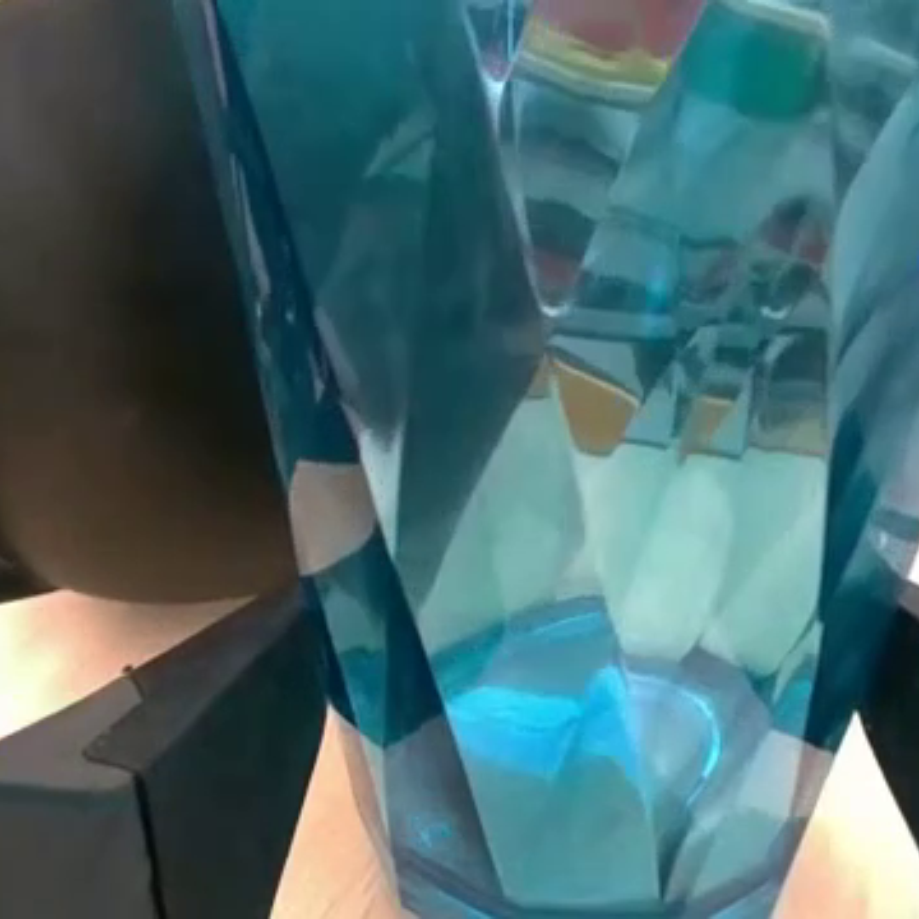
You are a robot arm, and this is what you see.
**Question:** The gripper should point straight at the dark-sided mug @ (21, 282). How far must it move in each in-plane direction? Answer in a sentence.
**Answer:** Relative to where the gripper currently aims, the dark-sided mug @ (21, 282) lies 8 cm left and 4 cm up.

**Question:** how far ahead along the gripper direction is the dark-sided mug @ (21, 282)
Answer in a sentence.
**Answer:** The gripper's remaining advance to be level with the dark-sided mug @ (21, 282) is 2 cm.

